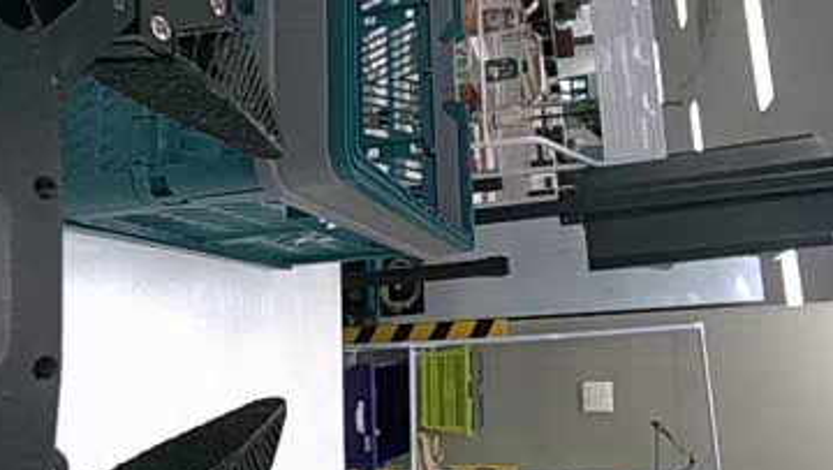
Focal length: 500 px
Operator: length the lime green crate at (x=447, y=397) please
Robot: 31.7 centimeters
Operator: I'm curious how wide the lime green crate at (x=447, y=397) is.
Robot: 19.1 centimeters
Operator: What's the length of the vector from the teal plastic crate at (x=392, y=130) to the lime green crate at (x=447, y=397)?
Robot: 148.1 centimeters
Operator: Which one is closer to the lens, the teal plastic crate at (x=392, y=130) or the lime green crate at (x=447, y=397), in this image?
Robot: the teal plastic crate
